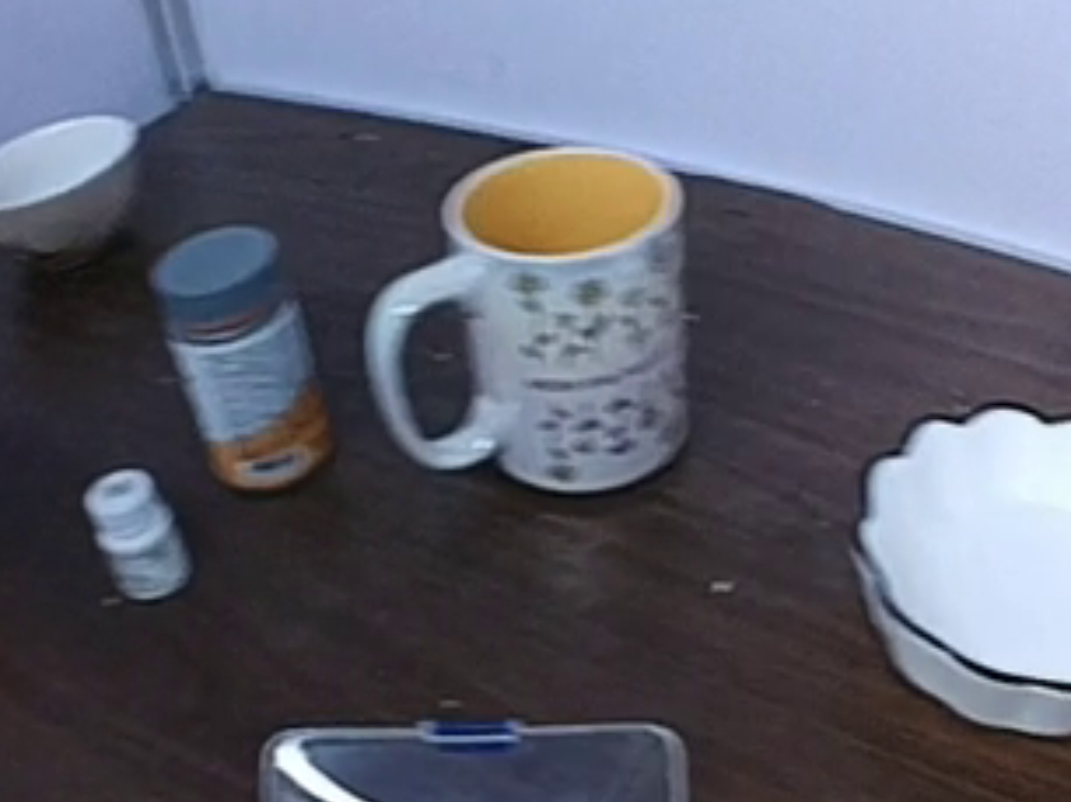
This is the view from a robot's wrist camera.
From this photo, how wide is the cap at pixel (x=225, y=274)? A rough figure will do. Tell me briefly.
Somewhere near 5 centimetres.
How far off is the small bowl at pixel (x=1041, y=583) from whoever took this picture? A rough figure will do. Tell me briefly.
43 centimetres from the camera.
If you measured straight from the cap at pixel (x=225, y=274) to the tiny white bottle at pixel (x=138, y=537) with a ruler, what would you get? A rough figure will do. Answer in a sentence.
They're about 11 centimetres apart.
